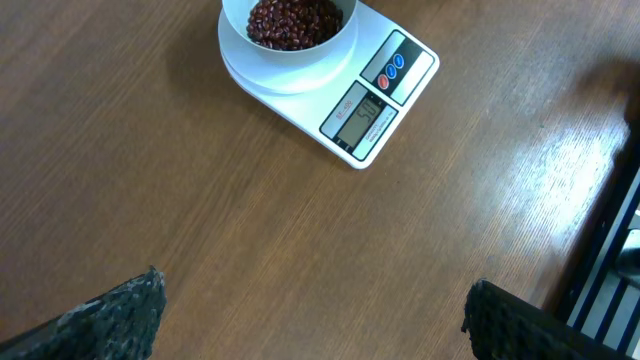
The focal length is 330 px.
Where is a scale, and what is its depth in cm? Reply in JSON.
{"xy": [345, 96], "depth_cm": 33.1}
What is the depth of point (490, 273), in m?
0.318
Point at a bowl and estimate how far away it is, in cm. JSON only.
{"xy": [281, 55], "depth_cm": 28.4}
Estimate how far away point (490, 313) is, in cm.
8.7
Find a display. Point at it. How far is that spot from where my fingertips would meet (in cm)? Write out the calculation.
Where the fingertips would meet: at (317, 295), depth ≈ 9.5 cm
Display: at (367, 111), depth ≈ 33.2 cm
Forward = object depth - fingertip depth = 33.2 - 9.5 = 23.7 cm
Right of the fingertips ≈ 4.9 cm
Down from the fingertips ≈ -10.4 cm
Straight-line distance = √(forward² + right² + down²) = √(23.7² + 4.9² + (-10.4)²) = 26.3 cm
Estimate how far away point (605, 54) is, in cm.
36.3
